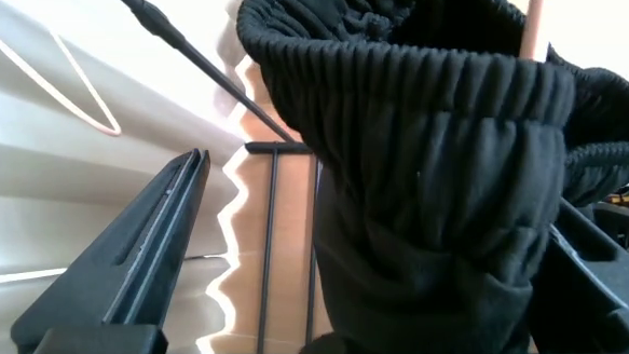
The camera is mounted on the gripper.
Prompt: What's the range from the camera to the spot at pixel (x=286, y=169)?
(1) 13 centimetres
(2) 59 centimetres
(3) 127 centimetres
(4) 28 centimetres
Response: (3)

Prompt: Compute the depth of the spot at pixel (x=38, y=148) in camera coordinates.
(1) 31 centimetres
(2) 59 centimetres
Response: (2)

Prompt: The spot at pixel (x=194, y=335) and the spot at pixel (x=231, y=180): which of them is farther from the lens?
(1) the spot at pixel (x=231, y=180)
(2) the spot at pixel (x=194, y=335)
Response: (1)

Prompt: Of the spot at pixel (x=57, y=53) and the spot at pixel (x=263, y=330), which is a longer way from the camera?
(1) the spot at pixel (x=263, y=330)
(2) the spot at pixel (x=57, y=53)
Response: (1)

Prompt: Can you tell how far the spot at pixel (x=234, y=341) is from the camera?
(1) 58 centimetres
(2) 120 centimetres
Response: (2)

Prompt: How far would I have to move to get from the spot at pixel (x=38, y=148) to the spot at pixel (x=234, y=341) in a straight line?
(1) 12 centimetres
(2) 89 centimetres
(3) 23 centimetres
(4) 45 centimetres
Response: (2)

